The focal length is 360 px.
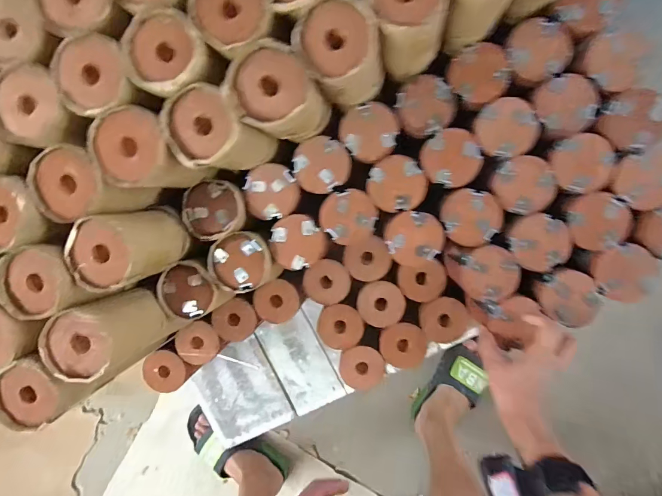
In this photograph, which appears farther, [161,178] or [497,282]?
[497,282]

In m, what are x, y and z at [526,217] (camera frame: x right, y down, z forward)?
(0.262, -0.041, 0.465)

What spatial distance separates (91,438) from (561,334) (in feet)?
3.52

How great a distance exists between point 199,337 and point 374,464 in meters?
0.65

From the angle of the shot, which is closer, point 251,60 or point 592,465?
point 251,60

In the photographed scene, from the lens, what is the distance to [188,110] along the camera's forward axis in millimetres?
394

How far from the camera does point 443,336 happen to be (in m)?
0.60

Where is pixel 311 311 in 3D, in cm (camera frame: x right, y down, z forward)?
(-3.6, 12.2, 72.6)

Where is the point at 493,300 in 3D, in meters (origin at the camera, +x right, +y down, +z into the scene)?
(0.226, 0.072, 0.490)

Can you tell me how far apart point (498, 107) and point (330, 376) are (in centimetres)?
56.6

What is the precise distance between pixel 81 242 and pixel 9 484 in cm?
100.8

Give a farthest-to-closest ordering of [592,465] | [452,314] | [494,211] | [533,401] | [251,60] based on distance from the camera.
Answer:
[592,465] > [452,314] > [494,211] > [533,401] > [251,60]

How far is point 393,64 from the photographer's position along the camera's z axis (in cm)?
41.5

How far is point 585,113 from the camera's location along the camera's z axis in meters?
0.44

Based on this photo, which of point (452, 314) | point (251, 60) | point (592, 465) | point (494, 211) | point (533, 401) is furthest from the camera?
point (592, 465)

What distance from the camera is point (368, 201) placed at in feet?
1.62

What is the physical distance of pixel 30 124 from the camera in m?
0.41

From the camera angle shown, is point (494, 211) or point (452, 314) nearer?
point (494, 211)

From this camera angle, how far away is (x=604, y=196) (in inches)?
17.58

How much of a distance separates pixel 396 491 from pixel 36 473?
926mm

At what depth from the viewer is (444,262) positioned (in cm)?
57.7

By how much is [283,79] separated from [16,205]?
331 millimetres

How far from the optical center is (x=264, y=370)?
754mm
